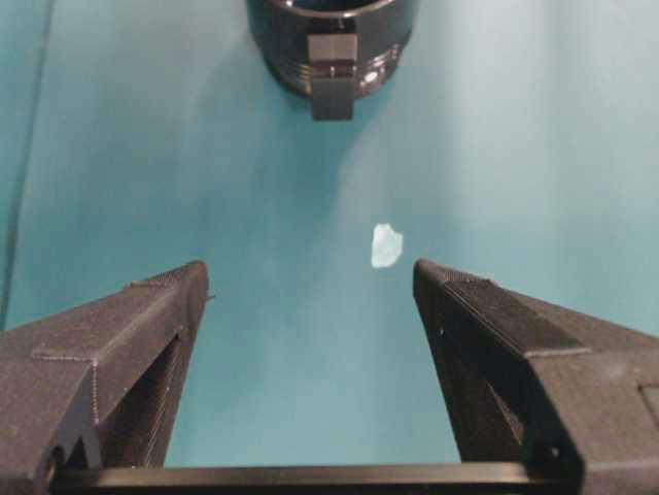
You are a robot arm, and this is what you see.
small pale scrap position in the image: column 385, row 245
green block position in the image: Not in view
